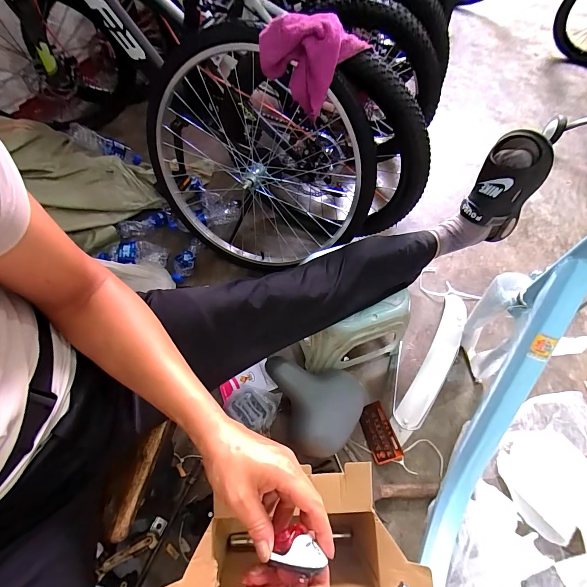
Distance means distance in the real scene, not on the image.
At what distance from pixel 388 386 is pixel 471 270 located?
0.499 metres

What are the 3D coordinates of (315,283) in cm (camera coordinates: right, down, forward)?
(3.9, -1.7, 59.8)

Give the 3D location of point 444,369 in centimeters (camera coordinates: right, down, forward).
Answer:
(35.3, 18.1, 75.4)

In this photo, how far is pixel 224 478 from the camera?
0.299 metres

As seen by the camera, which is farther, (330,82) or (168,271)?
(168,271)

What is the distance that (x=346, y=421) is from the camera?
681mm

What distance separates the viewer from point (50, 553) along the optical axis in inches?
12.62

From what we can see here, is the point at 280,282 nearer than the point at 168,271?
Yes

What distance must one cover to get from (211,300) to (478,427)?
1.565 feet

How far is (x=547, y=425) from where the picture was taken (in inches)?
31.27

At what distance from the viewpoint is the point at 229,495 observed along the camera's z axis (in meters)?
0.293

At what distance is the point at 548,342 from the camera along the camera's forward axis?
0.455 m

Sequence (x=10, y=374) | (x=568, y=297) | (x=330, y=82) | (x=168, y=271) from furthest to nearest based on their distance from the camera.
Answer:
1. (x=168, y=271)
2. (x=330, y=82)
3. (x=568, y=297)
4. (x=10, y=374)

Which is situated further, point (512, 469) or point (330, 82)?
point (512, 469)

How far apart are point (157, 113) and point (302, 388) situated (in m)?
0.724

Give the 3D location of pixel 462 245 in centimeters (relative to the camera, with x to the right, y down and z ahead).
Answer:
(37.6, -10.6, 72.7)

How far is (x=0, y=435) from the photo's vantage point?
261 millimetres

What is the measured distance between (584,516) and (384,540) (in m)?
0.511

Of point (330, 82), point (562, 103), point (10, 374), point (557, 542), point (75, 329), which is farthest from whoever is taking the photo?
point (562, 103)

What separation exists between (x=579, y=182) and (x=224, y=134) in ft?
4.541

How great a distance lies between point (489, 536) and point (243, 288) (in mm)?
691

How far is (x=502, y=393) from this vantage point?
500mm

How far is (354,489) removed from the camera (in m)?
0.506
